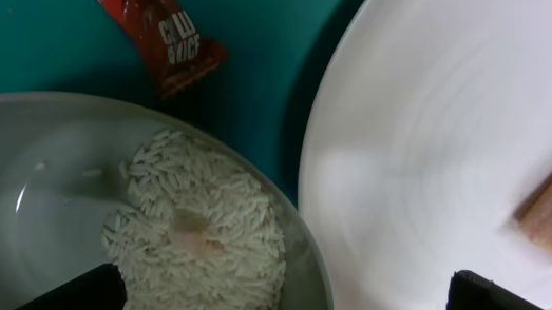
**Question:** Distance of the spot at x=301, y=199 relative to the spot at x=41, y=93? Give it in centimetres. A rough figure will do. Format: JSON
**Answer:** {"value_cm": 8}

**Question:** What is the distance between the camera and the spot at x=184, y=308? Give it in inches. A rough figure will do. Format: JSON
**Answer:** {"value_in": 5}

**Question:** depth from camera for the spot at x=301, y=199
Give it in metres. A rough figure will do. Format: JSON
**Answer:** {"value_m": 0.10}

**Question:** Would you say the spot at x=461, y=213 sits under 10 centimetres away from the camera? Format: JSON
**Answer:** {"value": false}

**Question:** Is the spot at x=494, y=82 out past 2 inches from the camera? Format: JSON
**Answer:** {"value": true}

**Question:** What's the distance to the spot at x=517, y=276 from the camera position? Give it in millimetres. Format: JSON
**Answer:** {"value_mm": 143}

